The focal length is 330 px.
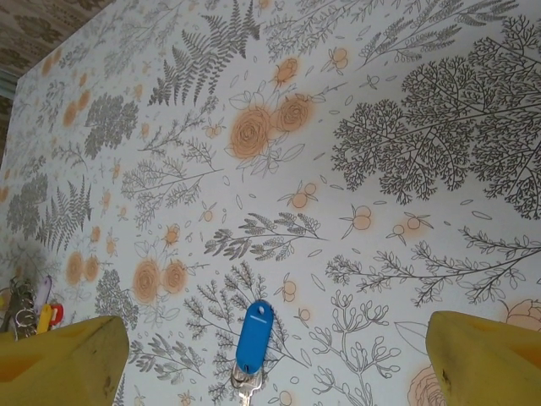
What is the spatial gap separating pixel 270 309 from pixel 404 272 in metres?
0.094

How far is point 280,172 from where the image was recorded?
0.810 feet

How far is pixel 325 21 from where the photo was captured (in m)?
0.248

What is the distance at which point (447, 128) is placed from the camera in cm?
18.5

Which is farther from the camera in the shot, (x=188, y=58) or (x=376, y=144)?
(x=188, y=58)

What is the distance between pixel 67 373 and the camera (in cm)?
6.8

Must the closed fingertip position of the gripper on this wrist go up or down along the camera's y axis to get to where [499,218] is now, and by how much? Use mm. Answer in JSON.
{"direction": "up", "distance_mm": 28}

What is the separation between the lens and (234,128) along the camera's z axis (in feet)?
0.928

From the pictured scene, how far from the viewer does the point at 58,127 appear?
1.665 feet

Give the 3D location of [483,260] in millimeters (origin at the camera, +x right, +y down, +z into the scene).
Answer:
(106, 29, 164)

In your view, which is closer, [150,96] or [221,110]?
[221,110]

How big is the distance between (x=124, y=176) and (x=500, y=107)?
1.149 ft

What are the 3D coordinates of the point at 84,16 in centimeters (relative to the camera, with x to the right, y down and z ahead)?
(-31.7, -31.4, 55.0)

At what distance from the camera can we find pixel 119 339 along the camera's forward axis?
9.0cm

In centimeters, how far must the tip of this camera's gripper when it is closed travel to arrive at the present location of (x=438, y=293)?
11.8

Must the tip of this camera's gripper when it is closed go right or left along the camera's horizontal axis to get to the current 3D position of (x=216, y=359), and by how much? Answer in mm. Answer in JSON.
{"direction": "left", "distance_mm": 44}

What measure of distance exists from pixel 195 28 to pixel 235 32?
0.213ft

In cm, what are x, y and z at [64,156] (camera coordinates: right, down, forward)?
(-30.3, -6.7, 47.5)

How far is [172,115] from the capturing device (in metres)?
0.338

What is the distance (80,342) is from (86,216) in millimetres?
381

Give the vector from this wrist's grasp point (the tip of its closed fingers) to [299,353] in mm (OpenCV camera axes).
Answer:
(16, 62, 119)

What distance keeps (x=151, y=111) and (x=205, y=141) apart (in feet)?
0.345

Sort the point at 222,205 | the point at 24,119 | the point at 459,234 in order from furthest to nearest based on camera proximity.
1. the point at 24,119
2. the point at 222,205
3. the point at 459,234

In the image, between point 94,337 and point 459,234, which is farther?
point 459,234

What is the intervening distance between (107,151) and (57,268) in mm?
168

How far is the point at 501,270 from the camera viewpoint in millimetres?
159

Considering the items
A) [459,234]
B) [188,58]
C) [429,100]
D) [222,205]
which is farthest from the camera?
[188,58]
